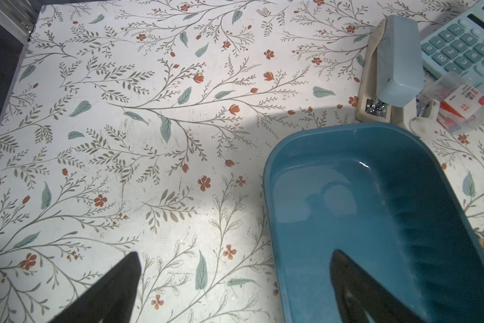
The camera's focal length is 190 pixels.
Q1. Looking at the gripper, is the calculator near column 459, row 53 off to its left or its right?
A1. right

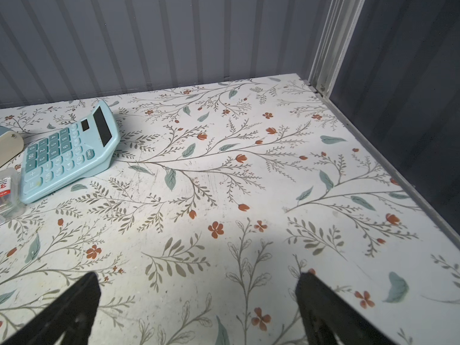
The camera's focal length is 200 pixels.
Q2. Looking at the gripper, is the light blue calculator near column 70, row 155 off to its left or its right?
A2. left

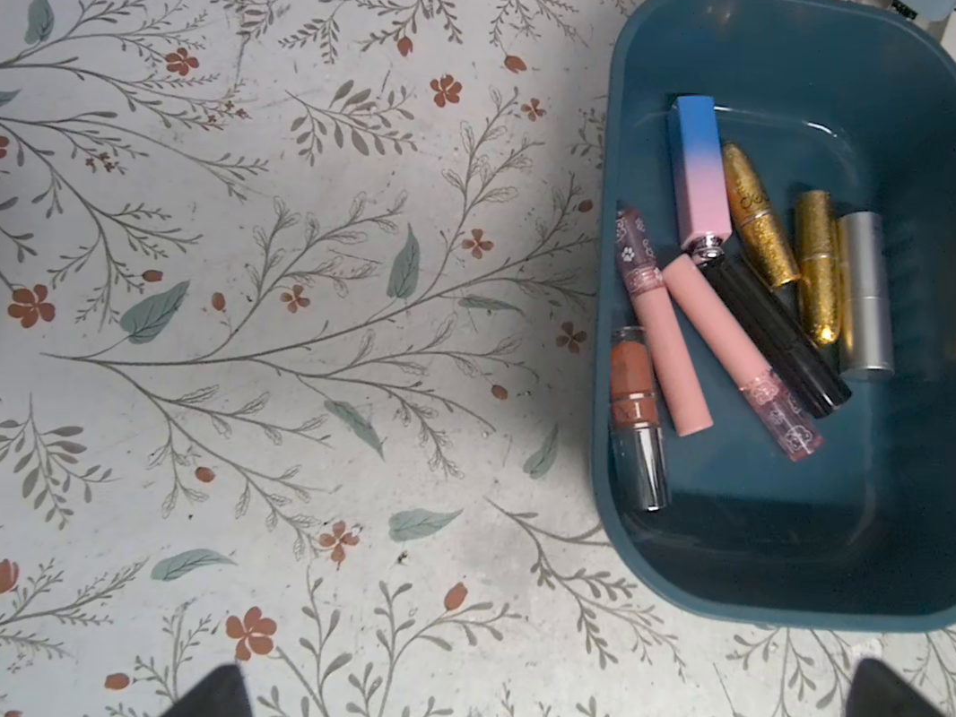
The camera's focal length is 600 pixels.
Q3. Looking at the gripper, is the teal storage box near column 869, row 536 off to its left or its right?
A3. right

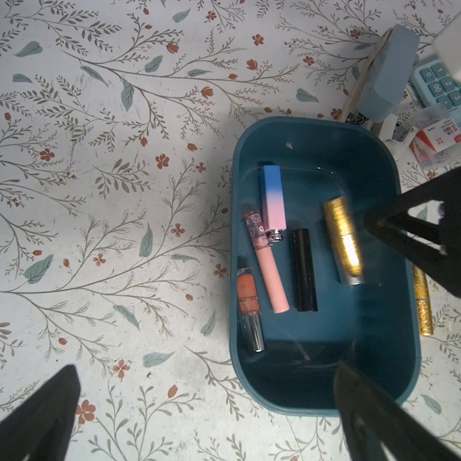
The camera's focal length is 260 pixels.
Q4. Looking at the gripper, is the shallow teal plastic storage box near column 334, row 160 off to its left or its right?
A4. right

